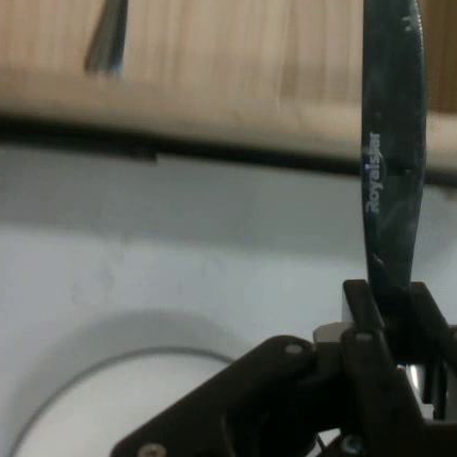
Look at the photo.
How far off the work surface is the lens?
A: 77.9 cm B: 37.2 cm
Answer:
B: 37.2 cm
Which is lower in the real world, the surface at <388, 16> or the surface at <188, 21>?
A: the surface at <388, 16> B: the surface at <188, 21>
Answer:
B: the surface at <188, 21>
